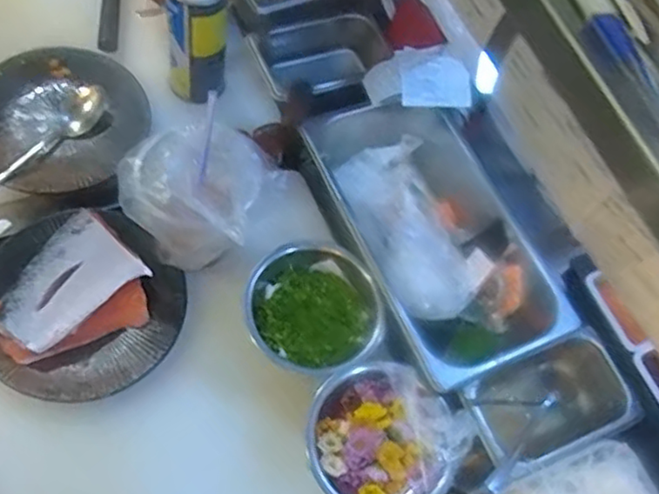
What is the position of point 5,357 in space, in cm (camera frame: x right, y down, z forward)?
(-30.4, 10.4, 59.4)

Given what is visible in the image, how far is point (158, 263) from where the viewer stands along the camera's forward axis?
647mm

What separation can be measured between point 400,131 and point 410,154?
1.44 inches

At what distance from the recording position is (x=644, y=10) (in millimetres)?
222

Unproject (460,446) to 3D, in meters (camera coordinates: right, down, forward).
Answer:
(0.116, 0.178, 0.582)

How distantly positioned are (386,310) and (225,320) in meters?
0.160

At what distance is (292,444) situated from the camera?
2.026 ft

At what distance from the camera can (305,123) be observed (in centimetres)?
69.7

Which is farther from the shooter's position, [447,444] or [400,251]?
[400,251]

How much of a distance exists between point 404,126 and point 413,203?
91mm

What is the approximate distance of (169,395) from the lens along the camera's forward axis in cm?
61.5

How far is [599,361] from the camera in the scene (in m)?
0.672

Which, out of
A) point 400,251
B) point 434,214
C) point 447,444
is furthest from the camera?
point 434,214

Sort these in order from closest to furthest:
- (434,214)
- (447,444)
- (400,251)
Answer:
(447,444) → (400,251) → (434,214)

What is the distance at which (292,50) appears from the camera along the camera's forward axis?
0.839 metres

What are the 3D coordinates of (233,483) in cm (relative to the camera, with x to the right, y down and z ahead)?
(-9.0, 22.2, 60.2)

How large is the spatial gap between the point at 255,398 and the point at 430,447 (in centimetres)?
17.2

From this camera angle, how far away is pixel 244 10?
835 millimetres

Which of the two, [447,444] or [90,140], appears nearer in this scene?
[447,444]

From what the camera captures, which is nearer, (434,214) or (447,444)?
(447,444)

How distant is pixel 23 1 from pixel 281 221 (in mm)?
640

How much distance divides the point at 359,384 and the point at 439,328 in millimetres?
132

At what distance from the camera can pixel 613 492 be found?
0.592 m
